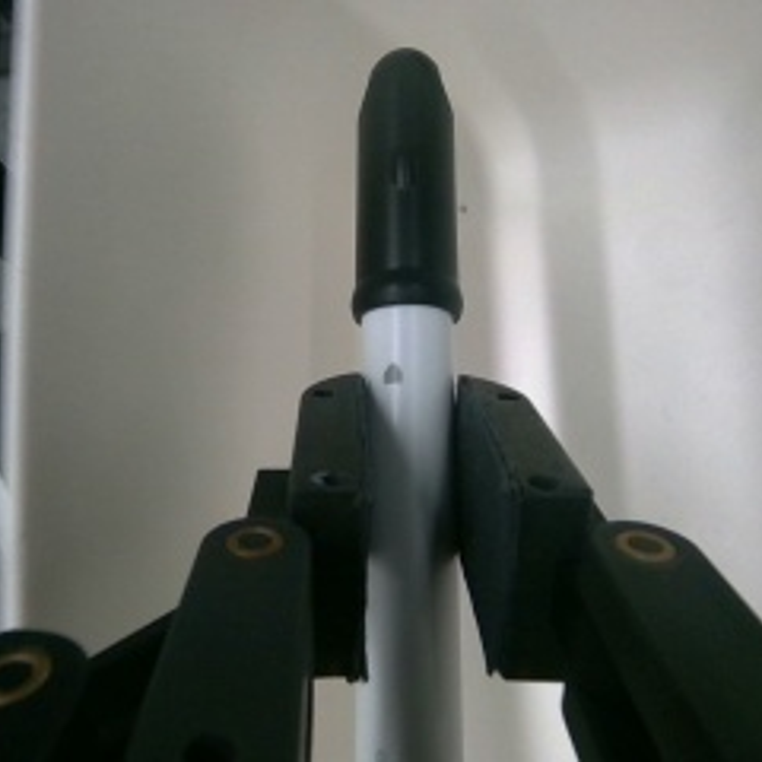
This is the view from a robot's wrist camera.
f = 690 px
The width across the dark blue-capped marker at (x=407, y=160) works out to 14 millimetres.
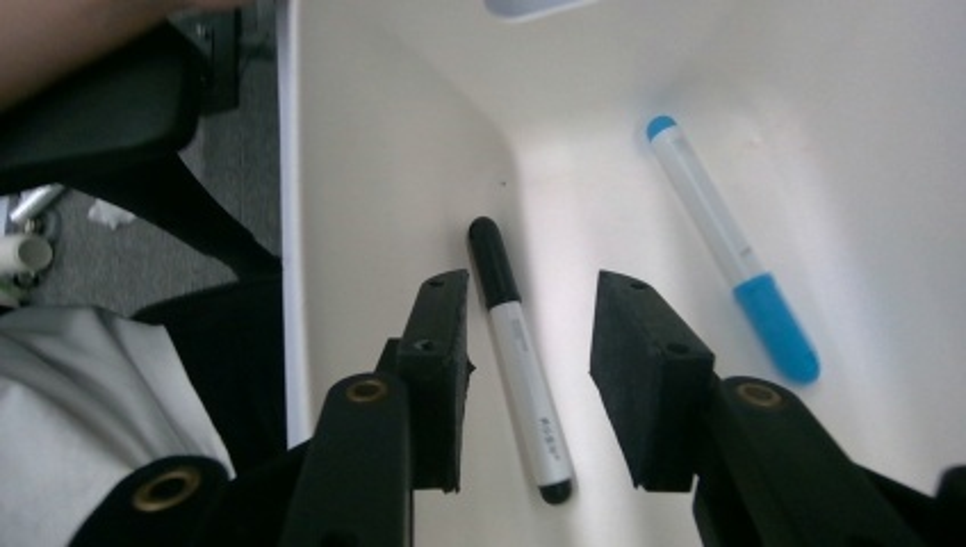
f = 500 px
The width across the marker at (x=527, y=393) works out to 17 millimetres.
